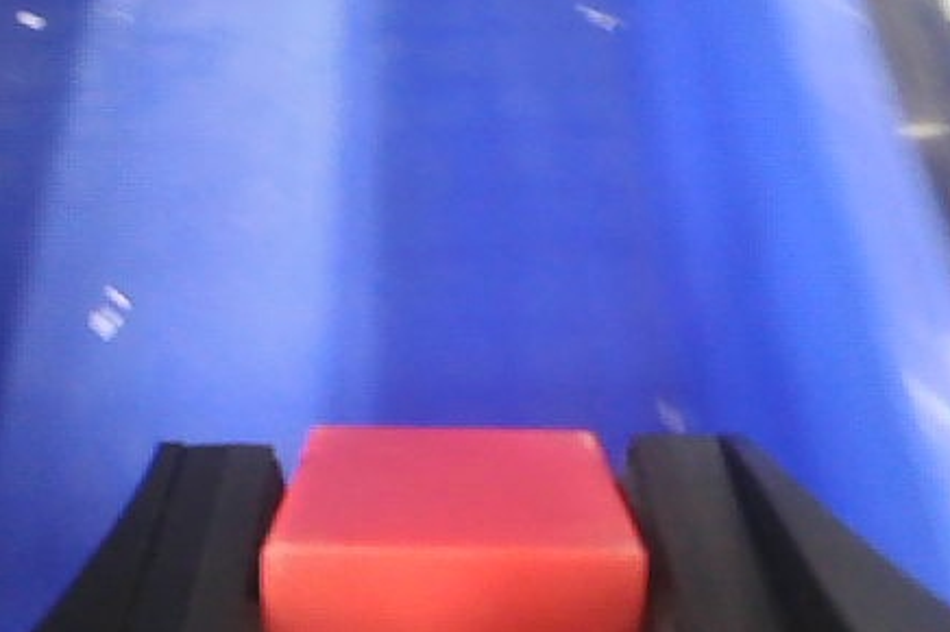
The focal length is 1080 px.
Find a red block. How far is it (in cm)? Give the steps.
Location: (454, 606)
Opposite edges: (262, 602), (646, 602)
Apparent span = 646 − 262 = 384 px
True span ≈ 3.3 cm
Depth = focal length × true span ÷ apparent span = 1080 × 3.3 ÷ 384 = 9.3 cm
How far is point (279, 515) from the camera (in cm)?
9.9
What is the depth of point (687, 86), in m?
0.387
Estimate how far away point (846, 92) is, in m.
0.258
